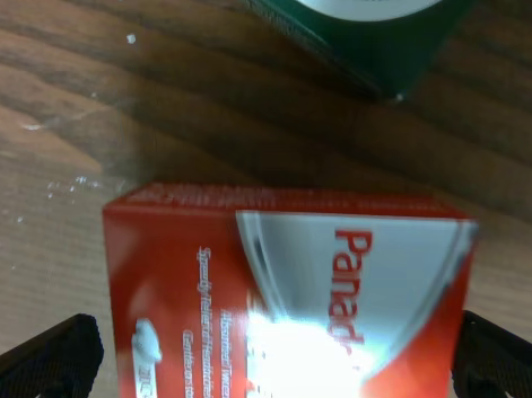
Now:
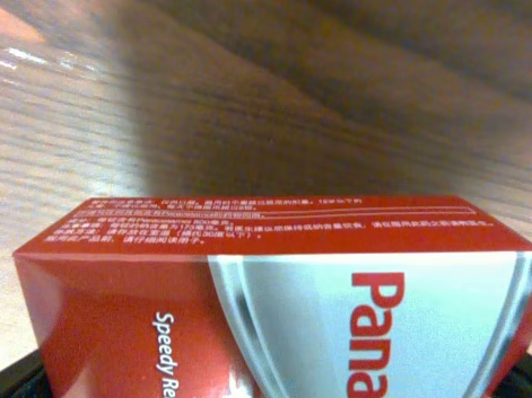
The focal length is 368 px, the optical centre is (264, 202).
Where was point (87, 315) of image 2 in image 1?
moved
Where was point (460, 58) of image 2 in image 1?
[447, 182]
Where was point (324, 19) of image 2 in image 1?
[332, 155]
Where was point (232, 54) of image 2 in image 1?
[257, 181]
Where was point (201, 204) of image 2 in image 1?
moved
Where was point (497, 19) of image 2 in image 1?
[474, 153]
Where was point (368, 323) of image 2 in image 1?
moved
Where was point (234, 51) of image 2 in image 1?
[259, 179]
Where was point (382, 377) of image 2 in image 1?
moved
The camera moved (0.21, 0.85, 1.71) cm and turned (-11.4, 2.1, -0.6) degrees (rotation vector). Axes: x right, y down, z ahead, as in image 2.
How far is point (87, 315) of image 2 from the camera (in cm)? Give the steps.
Same point in image 1: it moved, so can't triangulate
Depth by eye ≈ 6.1 cm
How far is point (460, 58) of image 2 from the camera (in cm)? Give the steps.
Same point in image 1: (447, 182)
Lens distortion: small
Without the rotation = (447, 182) rotated by (11.4, -2.1, 0.6) degrees = (436, 110)
Shift in y = 110 - 58 = 52 px
Pixels from centre = 110 - 202 = -92 px
Depth = (focal length · move down - pixels from centre · move ahead) / shift = (368 · 0.85 - (-92) · 1.71) / 52 = (312.8 - (-157.32)) / 52 = 470.12 / 52 = 9.0 cm
